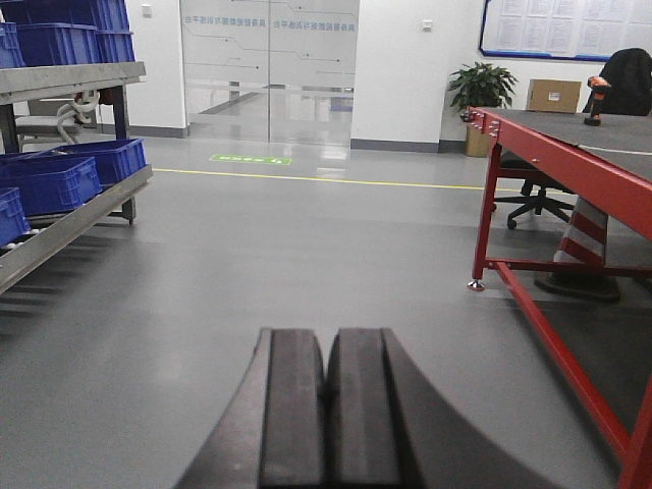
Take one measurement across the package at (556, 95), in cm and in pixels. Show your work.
Actual span ≈ 26.7 cm
Endpoints: (527, 94), (579, 97)
Apparent span = √((579 − 527)² + (97 − 94)²) = 52 px
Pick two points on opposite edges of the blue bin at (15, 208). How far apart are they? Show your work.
Actual span ≈ 18.0 cm
Endpoints: (15, 187), (15, 238)
Apparent span = 238 − 187 = 51 px
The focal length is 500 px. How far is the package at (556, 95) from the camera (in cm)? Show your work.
Depth = focal length × actual span / apparent span = 500 × 26.7 / 52 = 256.7 cm
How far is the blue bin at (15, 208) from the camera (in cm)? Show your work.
Depth = focal length × actual span / apparent span = 500 × 18.0 / 51 = 176.5 cm
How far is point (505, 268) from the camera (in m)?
2.258
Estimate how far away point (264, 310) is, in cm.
206.8
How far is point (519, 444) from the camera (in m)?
1.426
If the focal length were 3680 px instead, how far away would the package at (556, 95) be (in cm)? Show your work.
Depth = focal length × actual span / apparent span = 3680 × 26.7 / 52 = 1889.5 cm
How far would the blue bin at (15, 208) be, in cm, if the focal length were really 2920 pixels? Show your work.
Depth = focal length × actual span / apparent span = 2920 × 18.0 / 51 = 1030.6 cm
